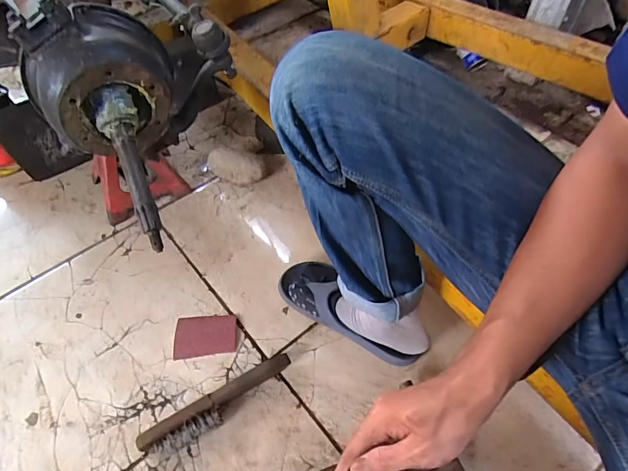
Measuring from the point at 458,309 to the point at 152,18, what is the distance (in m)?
0.928

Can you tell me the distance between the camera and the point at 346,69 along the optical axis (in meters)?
0.336

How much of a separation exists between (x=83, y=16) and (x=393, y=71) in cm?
41.5

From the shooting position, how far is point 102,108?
52.7 cm

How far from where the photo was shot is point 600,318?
1.186 feet

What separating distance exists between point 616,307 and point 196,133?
2.886ft

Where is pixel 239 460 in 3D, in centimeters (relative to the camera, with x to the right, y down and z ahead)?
(-10.4, 31.3, 57.3)

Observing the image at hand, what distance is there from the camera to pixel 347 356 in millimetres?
664

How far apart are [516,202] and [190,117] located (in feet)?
1.604

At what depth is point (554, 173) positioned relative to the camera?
0.371 meters

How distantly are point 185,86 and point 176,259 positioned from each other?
1.435 feet

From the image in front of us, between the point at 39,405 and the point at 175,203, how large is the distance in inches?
16.58

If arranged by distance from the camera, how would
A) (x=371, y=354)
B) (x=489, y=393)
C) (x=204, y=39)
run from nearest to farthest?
(x=489, y=393), (x=204, y=39), (x=371, y=354)

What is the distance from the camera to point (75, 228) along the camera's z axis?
81.1cm

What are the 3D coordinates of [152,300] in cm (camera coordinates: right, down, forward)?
(-28.3, 11.3, 71.6)

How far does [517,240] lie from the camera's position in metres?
0.379

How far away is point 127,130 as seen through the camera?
549 millimetres

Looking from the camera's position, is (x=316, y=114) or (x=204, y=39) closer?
(x=316, y=114)

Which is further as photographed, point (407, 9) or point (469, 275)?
point (407, 9)

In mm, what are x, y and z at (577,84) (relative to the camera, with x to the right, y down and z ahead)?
(534, -307, 863)

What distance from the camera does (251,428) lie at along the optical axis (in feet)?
1.951

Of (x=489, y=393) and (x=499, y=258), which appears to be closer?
(x=489, y=393)

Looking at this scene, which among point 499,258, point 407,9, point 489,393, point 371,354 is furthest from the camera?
point 407,9
